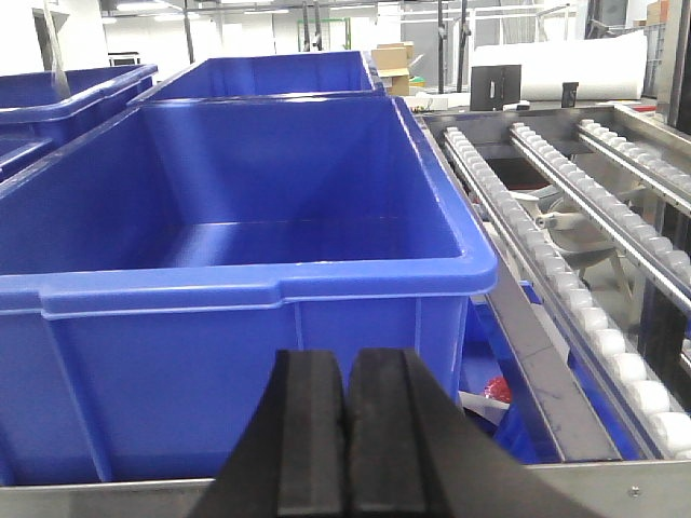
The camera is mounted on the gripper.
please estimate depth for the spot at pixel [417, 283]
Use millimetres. 286
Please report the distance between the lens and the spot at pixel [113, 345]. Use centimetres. 31.0
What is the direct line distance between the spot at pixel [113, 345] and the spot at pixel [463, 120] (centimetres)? 107.5
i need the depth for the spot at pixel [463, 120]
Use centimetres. 124.5
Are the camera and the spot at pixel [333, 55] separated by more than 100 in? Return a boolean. false
